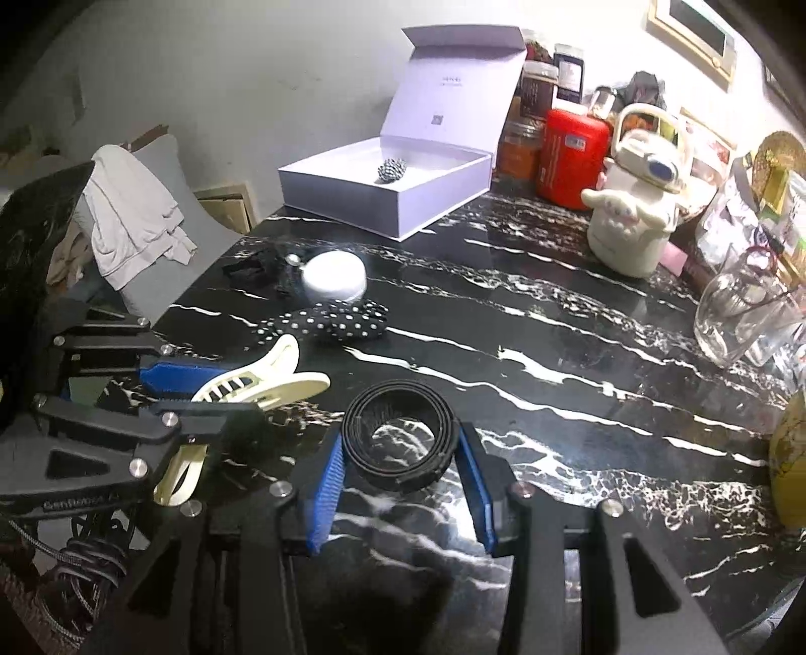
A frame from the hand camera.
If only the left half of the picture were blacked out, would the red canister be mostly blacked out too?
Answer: No
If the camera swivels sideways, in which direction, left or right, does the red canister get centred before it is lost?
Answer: Right
